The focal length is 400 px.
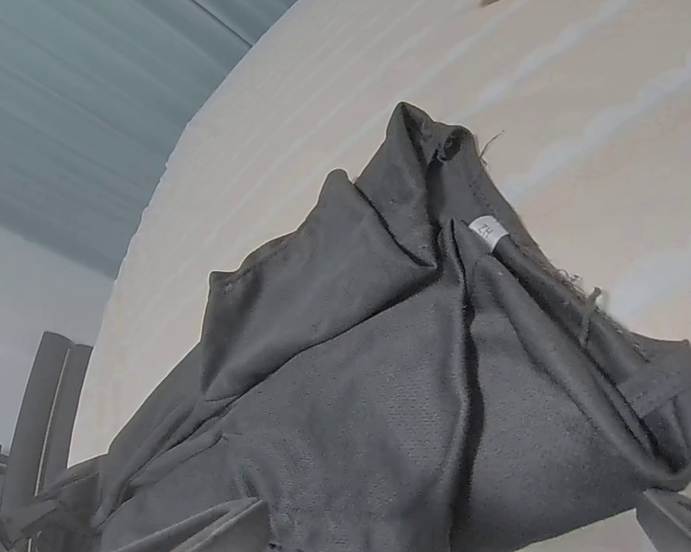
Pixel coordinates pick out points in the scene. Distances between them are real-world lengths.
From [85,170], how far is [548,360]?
7.567 ft

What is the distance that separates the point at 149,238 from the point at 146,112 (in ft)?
3.809

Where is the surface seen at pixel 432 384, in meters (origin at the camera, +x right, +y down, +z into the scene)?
(0.030, 0.039, 0.139)

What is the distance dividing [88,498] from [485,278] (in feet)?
1.709

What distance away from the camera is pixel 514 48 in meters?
0.216

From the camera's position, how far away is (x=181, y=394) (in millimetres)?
310

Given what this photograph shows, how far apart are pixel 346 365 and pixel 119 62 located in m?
1.880

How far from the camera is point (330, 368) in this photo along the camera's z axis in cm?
18.3

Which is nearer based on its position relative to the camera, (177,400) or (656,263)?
(656,263)

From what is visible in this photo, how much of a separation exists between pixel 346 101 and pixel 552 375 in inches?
12.71

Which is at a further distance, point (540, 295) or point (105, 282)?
point (105, 282)

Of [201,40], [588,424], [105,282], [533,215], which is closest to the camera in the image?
[588,424]

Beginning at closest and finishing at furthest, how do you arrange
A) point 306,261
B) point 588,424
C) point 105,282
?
point 588,424 → point 306,261 → point 105,282

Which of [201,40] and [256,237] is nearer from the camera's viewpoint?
[256,237]

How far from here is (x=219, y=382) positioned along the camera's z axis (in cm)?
25.4

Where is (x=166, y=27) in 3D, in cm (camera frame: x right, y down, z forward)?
(-73.5, -95.5, 143.5)

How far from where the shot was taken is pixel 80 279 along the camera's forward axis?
7.408ft

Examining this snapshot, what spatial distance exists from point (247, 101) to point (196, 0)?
1.032m

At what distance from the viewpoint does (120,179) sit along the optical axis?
1.948m

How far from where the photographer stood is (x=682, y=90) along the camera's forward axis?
120 mm

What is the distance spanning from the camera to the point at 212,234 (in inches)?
18.82

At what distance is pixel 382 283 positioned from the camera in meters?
0.179

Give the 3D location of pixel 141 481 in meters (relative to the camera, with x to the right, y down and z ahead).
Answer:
(-0.180, 0.167, 0.311)
